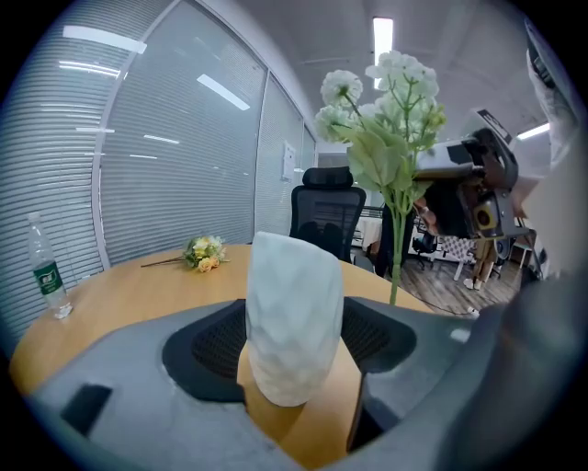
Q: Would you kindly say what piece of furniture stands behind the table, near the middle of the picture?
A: It is a black office chair with a headrest.
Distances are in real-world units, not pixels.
Q: What is the direct line distance between pixel <267, 187> and pixel <278, 146>?
A: 51.6 centimeters.
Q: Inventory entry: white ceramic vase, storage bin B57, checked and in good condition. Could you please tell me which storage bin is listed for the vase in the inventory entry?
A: Bin B57
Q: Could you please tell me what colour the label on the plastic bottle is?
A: Green
Q: What's the camera-distance offset of pixel <270, 188> beyond pixel <176, 155>?
A: 88.2 centimeters.
Q: Depth reading at the vase at <291, 317>?
A: 6.5 centimeters.
Q: Tell me the distance between the camera and pixel <347, 283>.
A: 37.3 centimeters.
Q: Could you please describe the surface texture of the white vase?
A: A dimpled, faceted pattern
